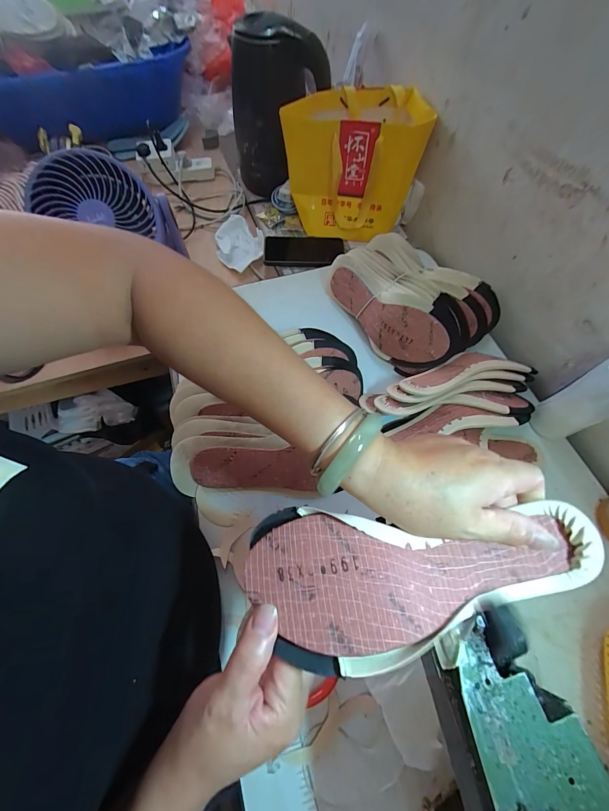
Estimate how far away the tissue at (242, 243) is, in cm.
69.2
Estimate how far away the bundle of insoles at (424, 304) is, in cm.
50.5
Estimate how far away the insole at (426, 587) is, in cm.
20.6
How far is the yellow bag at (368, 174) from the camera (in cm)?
60.8
